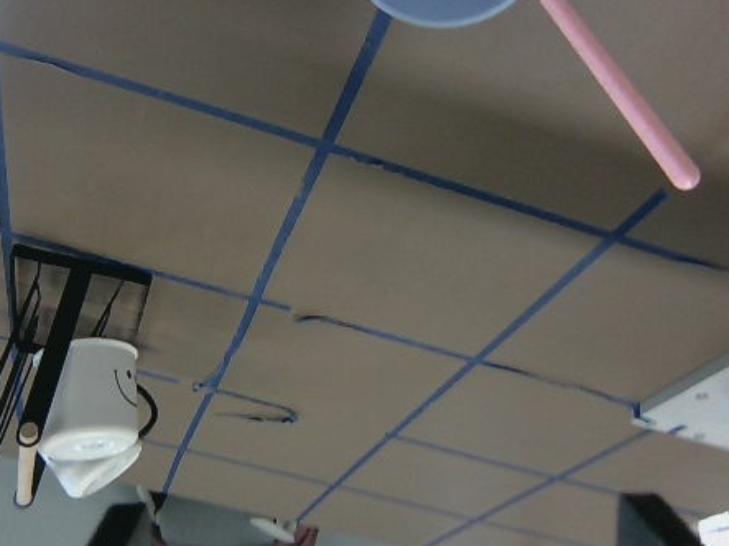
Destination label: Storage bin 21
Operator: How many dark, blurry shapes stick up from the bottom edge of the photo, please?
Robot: There are two dark, blurry shapes at the bottom edge.
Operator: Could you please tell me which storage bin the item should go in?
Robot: The item should go in storage bin 21.
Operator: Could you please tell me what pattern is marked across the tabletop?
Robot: A grid of blue lines
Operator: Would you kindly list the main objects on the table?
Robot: White mug, black wire rack, pink rod, pale round dish
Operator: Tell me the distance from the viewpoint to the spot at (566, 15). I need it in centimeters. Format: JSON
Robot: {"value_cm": 27.6}
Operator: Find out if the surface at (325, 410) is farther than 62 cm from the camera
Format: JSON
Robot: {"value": true}
